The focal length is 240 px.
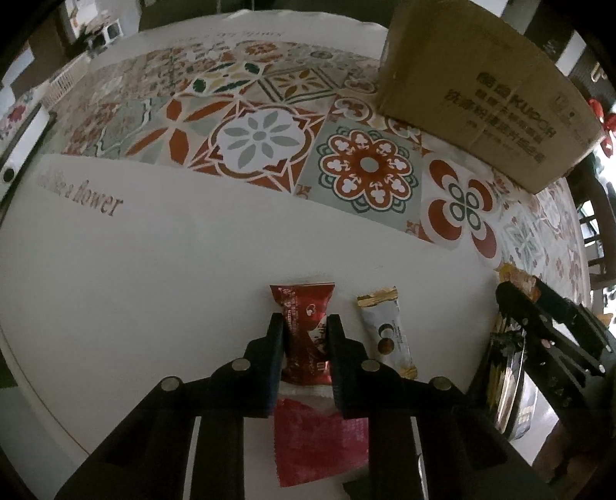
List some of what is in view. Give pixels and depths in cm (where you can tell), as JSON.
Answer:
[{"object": "dark red snack packet", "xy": [302, 308], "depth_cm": 11.2}, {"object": "red mesh packet", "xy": [316, 439]}]

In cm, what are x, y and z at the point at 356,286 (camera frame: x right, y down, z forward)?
(3.0, 1.5, 13.7)

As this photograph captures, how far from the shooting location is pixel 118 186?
15.0cm

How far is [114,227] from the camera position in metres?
0.139

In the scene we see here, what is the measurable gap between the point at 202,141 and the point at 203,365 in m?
0.168

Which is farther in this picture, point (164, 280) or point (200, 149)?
point (200, 149)

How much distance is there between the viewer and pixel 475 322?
0.438 ft

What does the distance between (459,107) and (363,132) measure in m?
0.095

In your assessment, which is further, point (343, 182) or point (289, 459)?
point (343, 182)

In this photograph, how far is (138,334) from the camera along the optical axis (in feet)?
0.389

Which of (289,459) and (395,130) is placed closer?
(289,459)

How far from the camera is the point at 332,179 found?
0.159m

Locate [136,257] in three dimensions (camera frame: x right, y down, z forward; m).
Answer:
(-0.116, -0.003, 0.133)

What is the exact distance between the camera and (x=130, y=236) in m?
0.138

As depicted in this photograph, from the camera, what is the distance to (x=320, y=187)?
156 mm

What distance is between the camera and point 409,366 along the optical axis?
117 millimetres

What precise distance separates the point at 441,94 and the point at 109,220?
0.957ft
